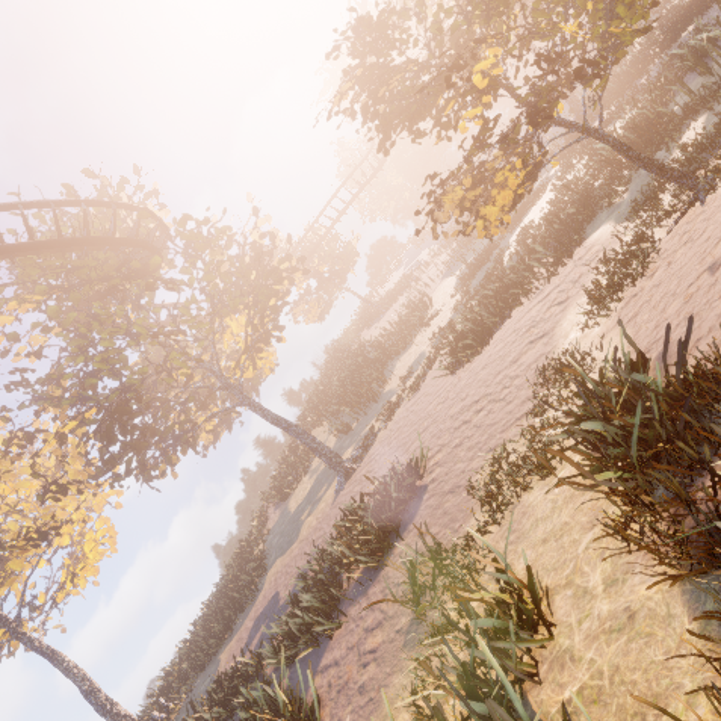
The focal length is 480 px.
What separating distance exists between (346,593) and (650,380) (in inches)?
366

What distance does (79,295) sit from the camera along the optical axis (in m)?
21.2

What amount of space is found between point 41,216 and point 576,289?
915 inches

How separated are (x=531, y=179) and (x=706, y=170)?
356 cm

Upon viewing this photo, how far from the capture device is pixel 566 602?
17.3 ft

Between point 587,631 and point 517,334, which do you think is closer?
point 587,631

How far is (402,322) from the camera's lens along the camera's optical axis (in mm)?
34617

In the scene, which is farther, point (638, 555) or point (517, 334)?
point (517, 334)

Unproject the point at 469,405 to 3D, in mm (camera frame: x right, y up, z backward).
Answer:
(3049, -1293, -13431)

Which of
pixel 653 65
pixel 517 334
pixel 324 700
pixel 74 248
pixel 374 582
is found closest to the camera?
pixel 324 700

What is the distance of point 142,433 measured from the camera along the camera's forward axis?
20622mm

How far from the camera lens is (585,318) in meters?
11.2

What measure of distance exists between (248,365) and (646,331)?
23555 millimetres

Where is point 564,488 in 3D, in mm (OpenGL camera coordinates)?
(3058, -1935, -7114)

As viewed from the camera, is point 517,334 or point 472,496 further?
point 517,334

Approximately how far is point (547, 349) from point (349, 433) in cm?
1917

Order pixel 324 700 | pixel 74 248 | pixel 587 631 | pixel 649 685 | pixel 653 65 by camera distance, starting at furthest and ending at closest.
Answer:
1. pixel 653 65
2. pixel 74 248
3. pixel 324 700
4. pixel 587 631
5. pixel 649 685

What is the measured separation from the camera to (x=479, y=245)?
31922 mm

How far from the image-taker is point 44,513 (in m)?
23.6

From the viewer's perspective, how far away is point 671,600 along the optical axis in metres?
3.91

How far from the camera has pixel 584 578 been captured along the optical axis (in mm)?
5255

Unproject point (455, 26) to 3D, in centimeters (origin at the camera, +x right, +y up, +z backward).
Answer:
(169, 586, -886)

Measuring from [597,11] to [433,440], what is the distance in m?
10.1
